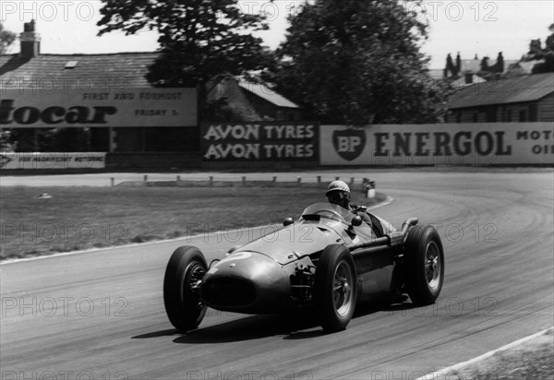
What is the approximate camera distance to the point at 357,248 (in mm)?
8977

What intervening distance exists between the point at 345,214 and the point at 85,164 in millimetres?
36283

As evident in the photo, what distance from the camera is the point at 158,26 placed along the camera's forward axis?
155 ft

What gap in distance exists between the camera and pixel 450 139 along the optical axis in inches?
1623

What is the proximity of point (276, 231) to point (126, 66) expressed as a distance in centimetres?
4313

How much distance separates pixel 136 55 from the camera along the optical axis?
50.8 meters

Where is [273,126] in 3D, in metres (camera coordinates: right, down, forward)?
(-0.16, -3.12, 42.16)

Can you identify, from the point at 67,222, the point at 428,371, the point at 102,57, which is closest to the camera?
the point at 428,371

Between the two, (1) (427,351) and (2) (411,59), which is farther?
(2) (411,59)

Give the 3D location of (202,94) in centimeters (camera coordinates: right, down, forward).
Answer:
(-414, -532, 4756)

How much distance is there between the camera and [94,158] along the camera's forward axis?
44.1m

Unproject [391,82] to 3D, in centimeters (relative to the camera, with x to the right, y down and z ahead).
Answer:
(619, -584, 4638)

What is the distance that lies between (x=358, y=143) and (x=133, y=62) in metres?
16.2

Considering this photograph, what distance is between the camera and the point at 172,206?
80.3 feet

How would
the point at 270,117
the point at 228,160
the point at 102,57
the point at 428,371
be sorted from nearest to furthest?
1. the point at 428,371
2. the point at 228,160
3. the point at 102,57
4. the point at 270,117

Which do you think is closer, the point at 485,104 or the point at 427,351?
the point at 427,351

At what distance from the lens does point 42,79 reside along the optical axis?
50.1 metres

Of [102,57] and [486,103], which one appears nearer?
[102,57]

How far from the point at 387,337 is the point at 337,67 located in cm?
3901

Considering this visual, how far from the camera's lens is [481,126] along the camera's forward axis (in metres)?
41.0

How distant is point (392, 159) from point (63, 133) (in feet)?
60.2

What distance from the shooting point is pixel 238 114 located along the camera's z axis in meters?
48.8

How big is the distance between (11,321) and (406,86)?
3850 centimetres
